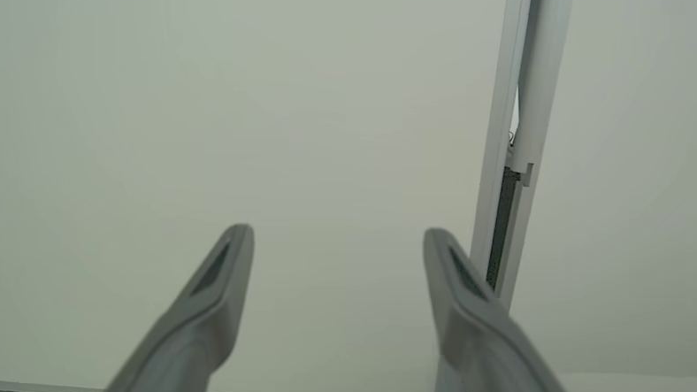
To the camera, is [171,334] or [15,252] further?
[15,252]

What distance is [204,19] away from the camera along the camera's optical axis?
21.53 inches

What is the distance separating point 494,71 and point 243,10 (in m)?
0.324

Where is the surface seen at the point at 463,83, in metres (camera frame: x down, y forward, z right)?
(-0.145, 0.567, 0.148)

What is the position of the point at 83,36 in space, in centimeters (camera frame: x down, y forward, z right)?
(-20.5, 55.3, -34.0)

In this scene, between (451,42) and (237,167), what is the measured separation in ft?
1.067

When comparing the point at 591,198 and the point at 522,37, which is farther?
the point at 591,198

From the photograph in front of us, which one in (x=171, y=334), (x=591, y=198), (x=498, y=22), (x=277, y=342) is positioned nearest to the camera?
(x=171, y=334)

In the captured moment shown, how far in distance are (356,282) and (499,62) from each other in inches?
14.23

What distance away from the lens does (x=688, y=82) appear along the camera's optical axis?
1.844ft

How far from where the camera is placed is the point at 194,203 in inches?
24.19

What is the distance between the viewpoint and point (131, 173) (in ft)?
1.979

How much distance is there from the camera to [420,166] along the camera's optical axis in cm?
59.7

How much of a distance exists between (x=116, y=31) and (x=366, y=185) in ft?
1.243

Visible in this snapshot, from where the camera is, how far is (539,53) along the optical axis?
0.557 meters

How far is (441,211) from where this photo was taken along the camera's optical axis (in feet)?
2.021

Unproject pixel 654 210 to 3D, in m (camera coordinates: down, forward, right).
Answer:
(0.020, 0.615, 0.438)

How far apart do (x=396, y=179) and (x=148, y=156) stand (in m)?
0.344

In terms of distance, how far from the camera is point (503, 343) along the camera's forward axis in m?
0.072

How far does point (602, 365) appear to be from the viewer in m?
0.694

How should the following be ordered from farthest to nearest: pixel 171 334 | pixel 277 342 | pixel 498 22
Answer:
pixel 277 342
pixel 498 22
pixel 171 334

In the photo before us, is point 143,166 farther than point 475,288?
Yes

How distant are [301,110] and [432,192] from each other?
212 mm
